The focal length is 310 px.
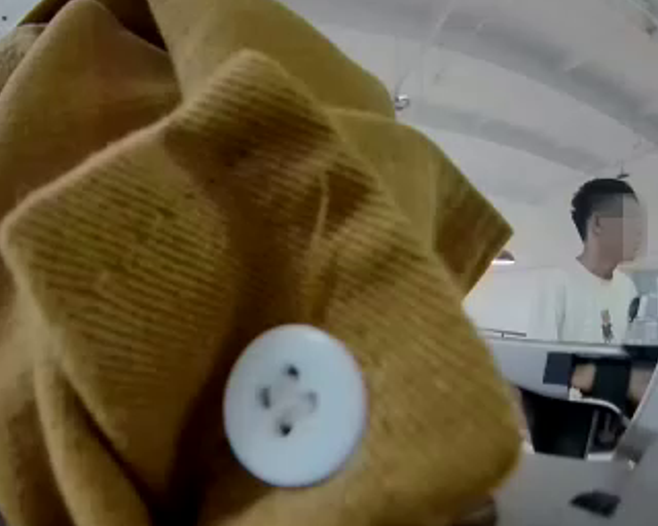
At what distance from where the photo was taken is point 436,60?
8.502ft

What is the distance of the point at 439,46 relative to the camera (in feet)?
8.209

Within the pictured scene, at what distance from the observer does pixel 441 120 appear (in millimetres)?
4055

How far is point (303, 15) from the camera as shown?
214.4 cm

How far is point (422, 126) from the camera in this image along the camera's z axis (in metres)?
4.022

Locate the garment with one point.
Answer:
(212,366)

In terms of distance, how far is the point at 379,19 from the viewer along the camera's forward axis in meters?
2.291

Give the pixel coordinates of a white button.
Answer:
[295, 405]

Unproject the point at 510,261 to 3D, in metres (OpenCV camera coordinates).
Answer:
(3.578, -0.026, 6.078)

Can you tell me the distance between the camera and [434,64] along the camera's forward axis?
2.615 m

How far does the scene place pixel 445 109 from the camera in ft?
13.278
